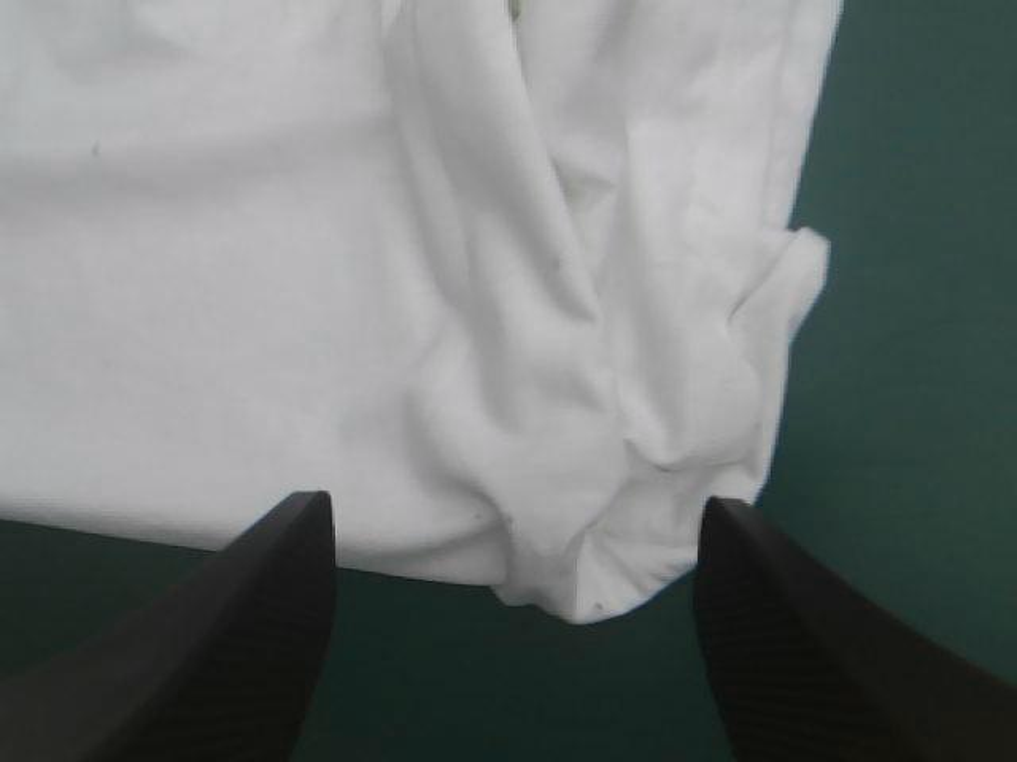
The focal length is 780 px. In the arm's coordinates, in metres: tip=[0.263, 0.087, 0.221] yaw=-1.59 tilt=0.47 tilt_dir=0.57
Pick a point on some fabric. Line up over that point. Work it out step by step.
Fabric: at (450, 265)
Going straight down, the gripper lands at: (626, 455)
Gap right in the picture ≈ -0.062 m
Gap up in the picture ≈ 0.063 m
Picture right, in the arm's axes = (cos(yaw), sin(yaw)) = (cos(-1.59), sin(-1.59)) = (-0.019, -1.000)
Picture up, in the arm's axes = (-sin(yaw), cos(yaw)) = (1.000, -0.019)
Move = gap right * picture right + gap up * picture up = -0.062 * (-0.019, -1.000) + 0.063 * (1.000, -0.019) = (0.064, 0.061) m
Target = tip + move = (0.263, 0.087) + (0.064, 0.061) = (0.327, 0.148) m
Length of the move = sqrt(0.064^2 + 0.061^2) = 0.088 m
Already lined up (within 0.02 m)? 0.088 >= 0.02, so no
